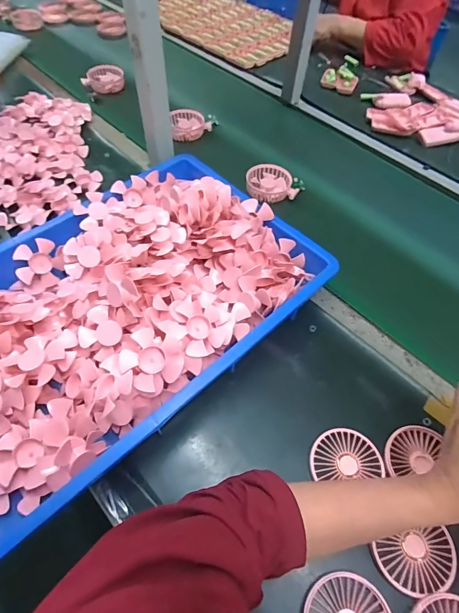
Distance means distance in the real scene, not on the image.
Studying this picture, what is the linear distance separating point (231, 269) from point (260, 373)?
159 mm

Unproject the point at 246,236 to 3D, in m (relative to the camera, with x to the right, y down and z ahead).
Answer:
(0.025, -0.103, 0.527)

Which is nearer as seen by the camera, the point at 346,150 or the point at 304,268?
the point at 304,268

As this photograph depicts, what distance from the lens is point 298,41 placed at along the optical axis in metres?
0.844

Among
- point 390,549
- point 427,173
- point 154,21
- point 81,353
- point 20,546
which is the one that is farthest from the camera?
point 20,546

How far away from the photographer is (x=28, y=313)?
18.66 inches

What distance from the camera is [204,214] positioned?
0.528 metres

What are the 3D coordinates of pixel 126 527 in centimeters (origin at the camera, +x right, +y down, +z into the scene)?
(-7.7, 16.5, 26.8)

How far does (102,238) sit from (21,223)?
21.0 centimetres

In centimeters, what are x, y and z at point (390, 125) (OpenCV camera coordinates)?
(39.0, -43.7, 86.6)

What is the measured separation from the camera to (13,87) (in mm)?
919

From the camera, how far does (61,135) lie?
78.3cm

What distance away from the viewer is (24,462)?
404 millimetres

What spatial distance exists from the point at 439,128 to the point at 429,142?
0.159 ft

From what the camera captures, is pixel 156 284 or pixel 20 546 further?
pixel 20 546

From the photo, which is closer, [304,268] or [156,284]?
[156,284]

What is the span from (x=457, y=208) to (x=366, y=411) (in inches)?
20.51

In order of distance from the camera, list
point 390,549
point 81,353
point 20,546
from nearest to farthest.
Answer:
point 390,549
point 81,353
point 20,546

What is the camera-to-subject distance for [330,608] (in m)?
0.365

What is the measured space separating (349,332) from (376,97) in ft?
2.390

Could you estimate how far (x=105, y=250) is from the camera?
0.540 metres

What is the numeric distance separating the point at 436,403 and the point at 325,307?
0.653 feet

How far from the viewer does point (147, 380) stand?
418 mm
